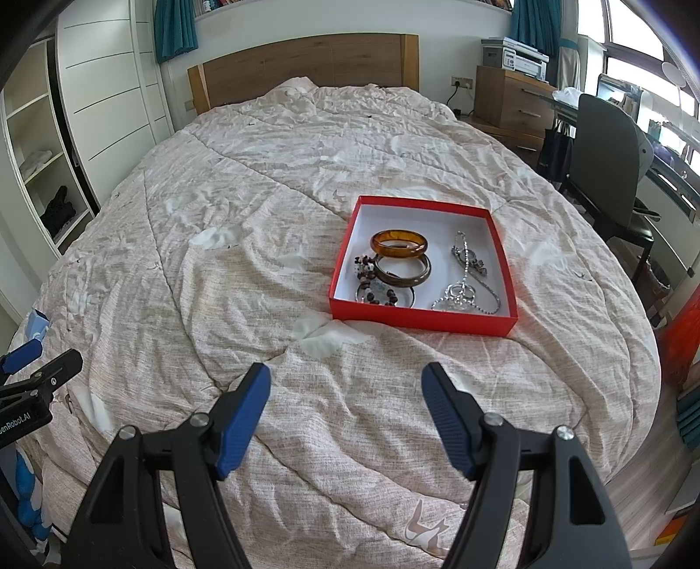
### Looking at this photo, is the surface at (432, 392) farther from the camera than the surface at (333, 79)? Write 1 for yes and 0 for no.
0

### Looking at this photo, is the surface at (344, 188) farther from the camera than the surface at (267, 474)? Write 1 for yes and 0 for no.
1

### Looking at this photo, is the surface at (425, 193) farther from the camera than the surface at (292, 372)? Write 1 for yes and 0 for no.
1

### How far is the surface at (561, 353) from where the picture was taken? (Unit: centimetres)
approximately 22.3 cm

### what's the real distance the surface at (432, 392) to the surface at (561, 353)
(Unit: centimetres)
approximately 24.2 cm

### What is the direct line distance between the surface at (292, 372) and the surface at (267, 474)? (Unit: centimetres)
approximately 10.1 cm

